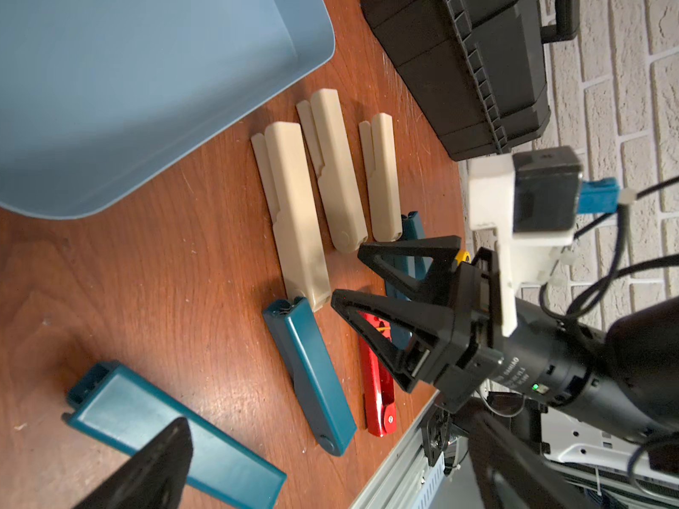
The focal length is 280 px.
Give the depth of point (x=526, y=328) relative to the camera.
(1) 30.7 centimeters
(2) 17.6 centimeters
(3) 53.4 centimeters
(2)
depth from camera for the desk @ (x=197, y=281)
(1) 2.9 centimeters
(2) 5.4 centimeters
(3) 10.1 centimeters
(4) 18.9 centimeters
(4)
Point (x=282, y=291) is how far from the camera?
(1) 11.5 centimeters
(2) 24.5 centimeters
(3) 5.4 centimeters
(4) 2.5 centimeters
(2)
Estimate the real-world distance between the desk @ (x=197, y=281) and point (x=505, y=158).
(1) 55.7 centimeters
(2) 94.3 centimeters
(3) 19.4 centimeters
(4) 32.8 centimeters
(3)
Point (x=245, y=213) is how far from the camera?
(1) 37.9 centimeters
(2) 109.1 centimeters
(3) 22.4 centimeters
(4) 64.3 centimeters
(3)
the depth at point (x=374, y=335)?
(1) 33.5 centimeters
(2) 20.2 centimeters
(2)
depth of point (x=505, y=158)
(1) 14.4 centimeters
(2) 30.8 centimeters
(1)
